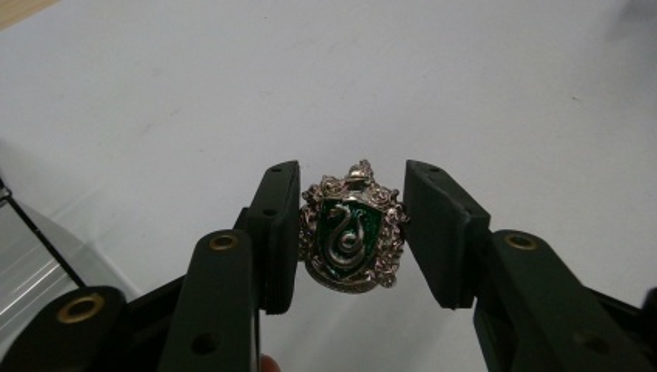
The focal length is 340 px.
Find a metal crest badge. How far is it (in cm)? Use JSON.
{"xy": [354, 217], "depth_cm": 9.0}
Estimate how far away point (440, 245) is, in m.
0.083
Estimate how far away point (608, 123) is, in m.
0.198
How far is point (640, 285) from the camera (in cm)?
15.1
